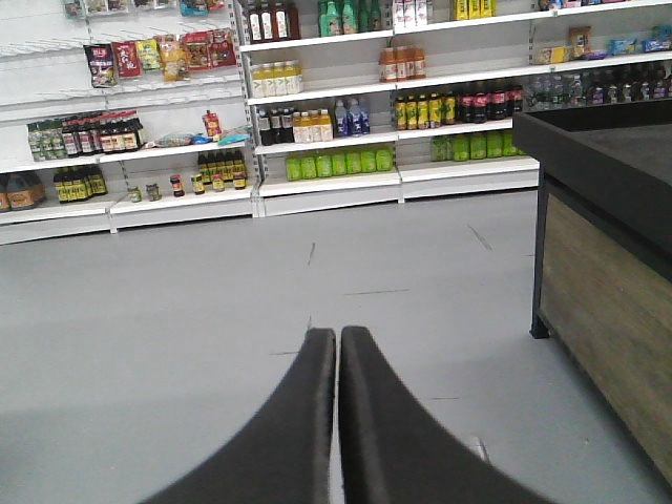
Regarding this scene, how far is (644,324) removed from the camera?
106.7 cm

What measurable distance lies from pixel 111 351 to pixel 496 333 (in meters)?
1.426

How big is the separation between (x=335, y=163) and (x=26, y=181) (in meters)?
2.045

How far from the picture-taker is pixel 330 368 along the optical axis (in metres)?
0.097

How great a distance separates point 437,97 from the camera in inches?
125.64

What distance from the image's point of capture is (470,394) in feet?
5.110

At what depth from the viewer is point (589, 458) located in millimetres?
1295

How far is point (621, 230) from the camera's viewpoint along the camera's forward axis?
108.6cm

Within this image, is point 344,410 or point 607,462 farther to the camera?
point 607,462

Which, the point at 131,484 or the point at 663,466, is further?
the point at 131,484

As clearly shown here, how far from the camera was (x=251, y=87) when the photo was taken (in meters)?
3.422

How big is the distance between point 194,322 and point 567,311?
138.5 cm

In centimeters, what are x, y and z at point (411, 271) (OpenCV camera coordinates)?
(35.2, 15.6, 235.5)

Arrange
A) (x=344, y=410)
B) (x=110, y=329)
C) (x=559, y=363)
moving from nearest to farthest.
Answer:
(x=344, y=410)
(x=559, y=363)
(x=110, y=329)

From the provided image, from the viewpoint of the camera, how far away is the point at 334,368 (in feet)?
0.322

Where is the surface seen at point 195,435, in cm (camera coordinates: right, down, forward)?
(-39.6, 57.2, 151.0)

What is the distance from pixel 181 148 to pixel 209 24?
2.683 feet

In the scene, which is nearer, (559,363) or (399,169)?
(559,363)

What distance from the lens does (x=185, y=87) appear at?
343.9 centimetres

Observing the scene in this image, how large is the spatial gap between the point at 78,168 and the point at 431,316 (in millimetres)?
2722

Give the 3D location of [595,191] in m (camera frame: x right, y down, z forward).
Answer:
(0.543, -0.094, 1.081)

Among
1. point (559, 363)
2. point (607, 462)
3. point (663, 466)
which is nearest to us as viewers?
point (663, 466)

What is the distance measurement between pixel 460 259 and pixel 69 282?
1954 millimetres
